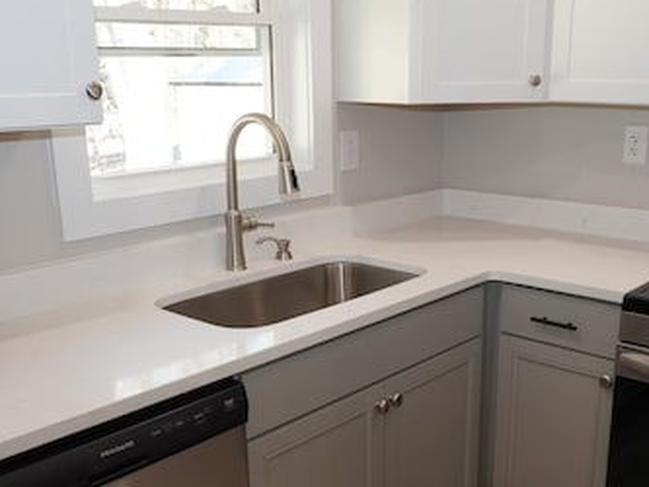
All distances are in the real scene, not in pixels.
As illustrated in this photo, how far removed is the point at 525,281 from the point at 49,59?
1.28 m

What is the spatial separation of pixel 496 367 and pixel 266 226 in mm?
763

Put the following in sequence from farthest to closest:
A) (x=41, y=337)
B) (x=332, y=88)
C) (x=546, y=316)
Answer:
(x=332, y=88) → (x=546, y=316) → (x=41, y=337)

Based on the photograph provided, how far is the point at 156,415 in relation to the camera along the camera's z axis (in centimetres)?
138

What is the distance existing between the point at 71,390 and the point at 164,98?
40.4 inches

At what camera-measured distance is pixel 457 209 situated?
9.47 ft

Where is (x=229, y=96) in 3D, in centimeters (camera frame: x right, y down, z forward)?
(-27, -42, 232)

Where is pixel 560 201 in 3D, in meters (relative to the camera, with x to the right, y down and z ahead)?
(0.79, -0.14, 2.60)

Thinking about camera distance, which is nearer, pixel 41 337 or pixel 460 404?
pixel 41 337

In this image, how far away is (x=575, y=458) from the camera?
2.07 meters

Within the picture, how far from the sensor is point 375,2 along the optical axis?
225cm

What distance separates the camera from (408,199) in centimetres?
276

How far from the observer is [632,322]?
6.04ft

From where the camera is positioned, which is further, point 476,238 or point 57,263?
point 476,238

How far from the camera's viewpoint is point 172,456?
139 centimetres

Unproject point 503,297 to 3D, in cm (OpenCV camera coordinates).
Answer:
(50, 15, 214)

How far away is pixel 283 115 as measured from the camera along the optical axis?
7.94 feet

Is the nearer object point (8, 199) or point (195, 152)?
point (8, 199)

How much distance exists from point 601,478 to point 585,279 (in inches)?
21.1

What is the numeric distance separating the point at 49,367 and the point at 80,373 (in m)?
0.08

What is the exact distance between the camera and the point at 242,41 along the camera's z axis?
7.66 ft

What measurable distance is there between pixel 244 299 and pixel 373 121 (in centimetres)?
83

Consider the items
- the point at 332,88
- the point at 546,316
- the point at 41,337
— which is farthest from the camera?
the point at 332,88
